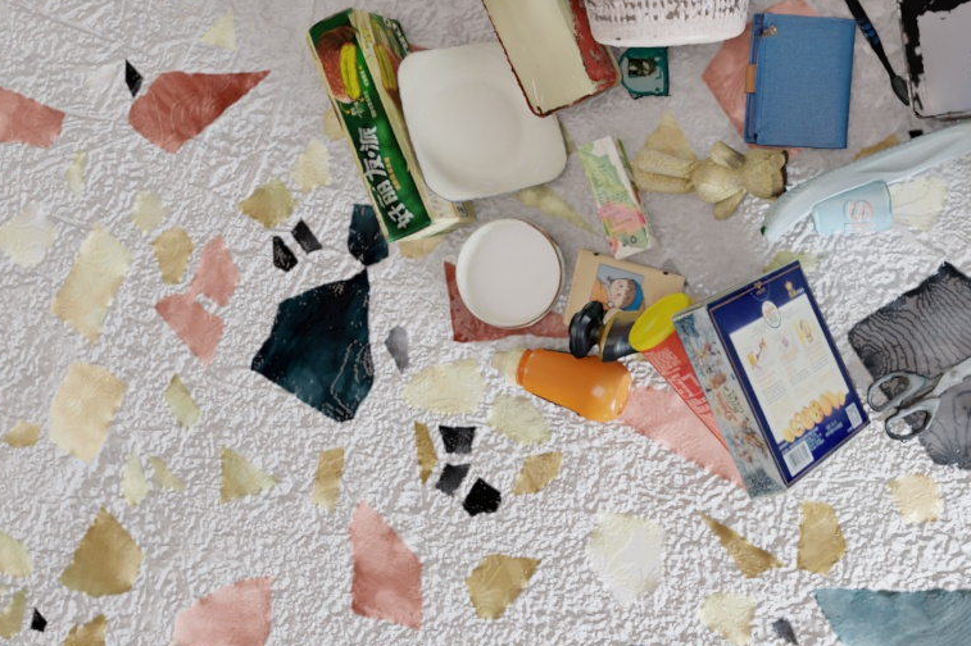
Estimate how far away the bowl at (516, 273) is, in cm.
122.5
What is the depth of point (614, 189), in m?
1.185
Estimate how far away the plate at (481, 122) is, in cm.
121.5
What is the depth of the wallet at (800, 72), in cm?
117.6
